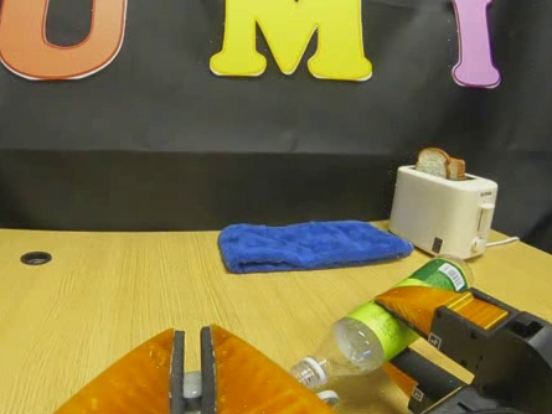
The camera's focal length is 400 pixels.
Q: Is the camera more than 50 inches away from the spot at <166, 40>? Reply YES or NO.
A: NO
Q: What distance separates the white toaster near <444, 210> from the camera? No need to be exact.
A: Roughly 25 inches from the viewpoint.
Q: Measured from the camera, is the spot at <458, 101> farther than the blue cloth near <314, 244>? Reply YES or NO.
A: YES
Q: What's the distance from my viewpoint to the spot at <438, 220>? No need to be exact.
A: The depth is 25 inches.
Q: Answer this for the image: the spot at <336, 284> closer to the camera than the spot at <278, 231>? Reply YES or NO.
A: YES
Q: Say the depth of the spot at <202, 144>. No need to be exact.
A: Roughly 27 inches.
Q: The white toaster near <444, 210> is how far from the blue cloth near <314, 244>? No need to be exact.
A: I'd say 9 inches.
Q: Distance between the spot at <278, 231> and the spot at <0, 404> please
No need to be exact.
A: Estimated: 21 inches.
